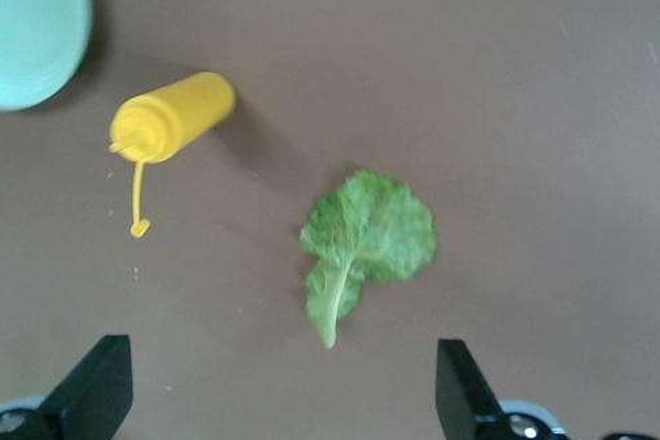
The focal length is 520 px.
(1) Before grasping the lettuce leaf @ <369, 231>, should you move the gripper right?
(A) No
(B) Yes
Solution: B
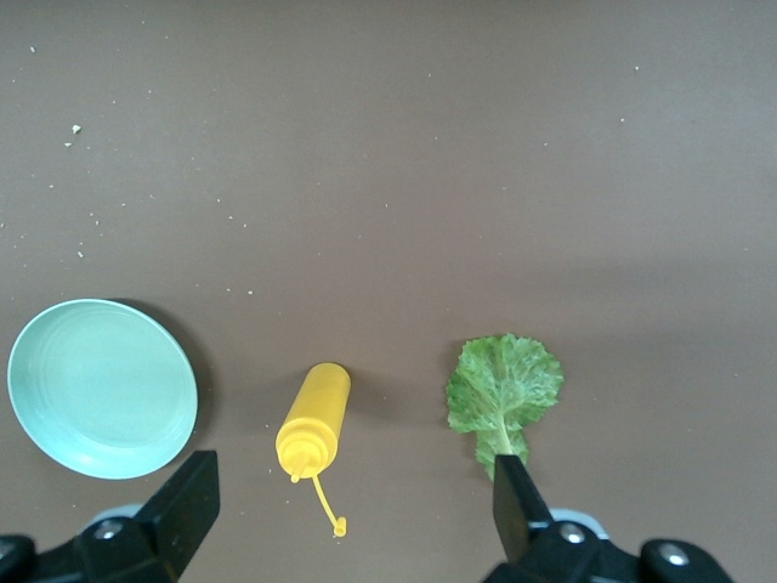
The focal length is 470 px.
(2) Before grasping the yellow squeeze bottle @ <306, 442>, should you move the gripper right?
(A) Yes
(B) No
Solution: B
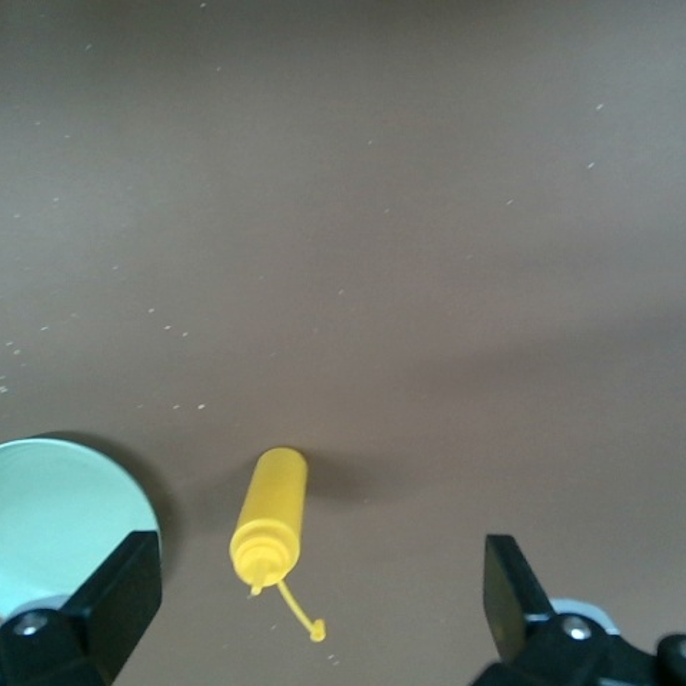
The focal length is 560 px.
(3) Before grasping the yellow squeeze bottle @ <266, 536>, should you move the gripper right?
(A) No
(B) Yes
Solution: A
